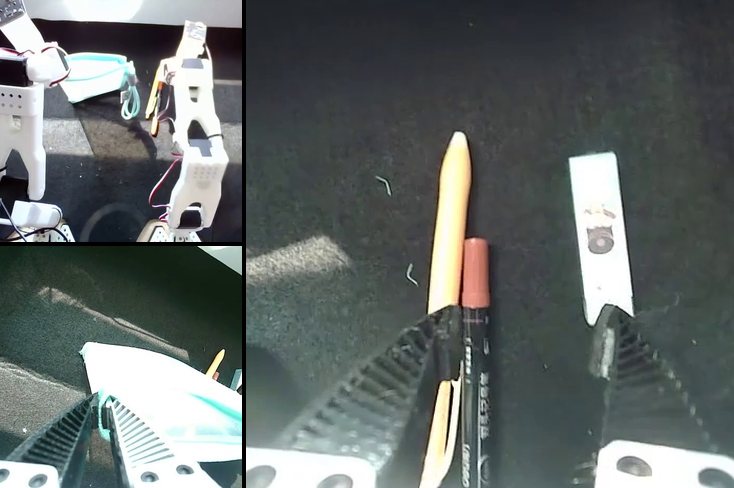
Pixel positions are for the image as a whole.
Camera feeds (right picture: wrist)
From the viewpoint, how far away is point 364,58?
0.209 meters

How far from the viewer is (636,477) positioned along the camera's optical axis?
2.92 inches

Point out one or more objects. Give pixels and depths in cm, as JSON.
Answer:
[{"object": "brown pen", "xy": [474, 284], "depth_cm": 17.5}, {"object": "orange pen", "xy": [448, 231], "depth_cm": 17.9}]

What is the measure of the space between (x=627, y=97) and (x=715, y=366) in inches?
4.30

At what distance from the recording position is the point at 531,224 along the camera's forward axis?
189 millimetres

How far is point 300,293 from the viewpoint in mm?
200

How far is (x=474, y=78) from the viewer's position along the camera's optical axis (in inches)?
7.90

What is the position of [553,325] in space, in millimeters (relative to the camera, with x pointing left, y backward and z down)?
(-25, -183, 32)

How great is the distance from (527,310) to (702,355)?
6.7 cm

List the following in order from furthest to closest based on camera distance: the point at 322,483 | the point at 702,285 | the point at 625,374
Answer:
the point at 702,285
the point at 625,374
the point at 322,483

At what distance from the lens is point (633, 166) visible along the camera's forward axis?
0.613ft

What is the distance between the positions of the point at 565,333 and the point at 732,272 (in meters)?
0.066

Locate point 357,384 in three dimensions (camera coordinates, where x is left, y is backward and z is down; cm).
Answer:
(3.0, -10.9, 3.2)

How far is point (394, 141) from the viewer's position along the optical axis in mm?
203

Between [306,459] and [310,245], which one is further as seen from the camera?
[310,245]

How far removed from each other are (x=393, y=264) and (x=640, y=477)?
0.458 ft

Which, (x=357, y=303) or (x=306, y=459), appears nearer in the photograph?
(x=306, y=459)

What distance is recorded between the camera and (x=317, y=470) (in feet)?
0.262
